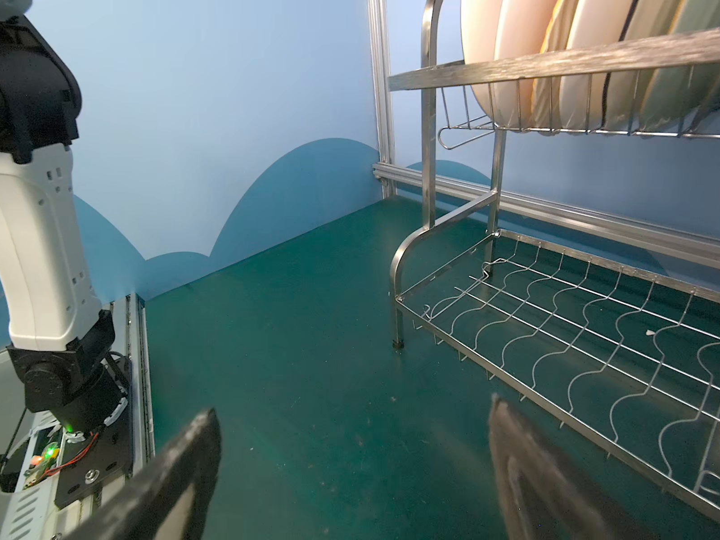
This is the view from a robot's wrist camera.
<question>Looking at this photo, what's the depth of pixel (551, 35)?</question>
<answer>7.7 inches or so.</answer>
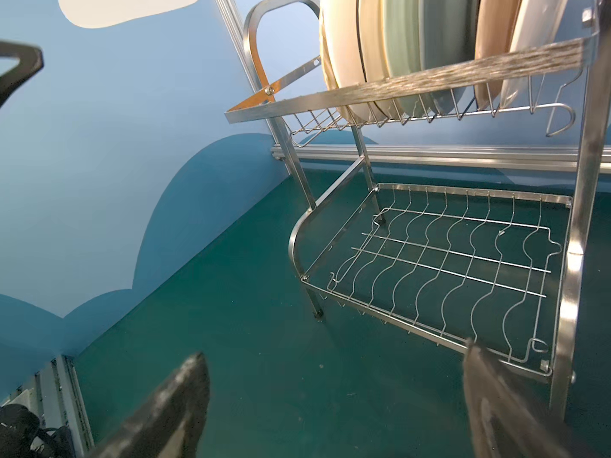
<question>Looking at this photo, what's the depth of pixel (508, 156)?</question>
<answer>18.8 inches or so.</answer>
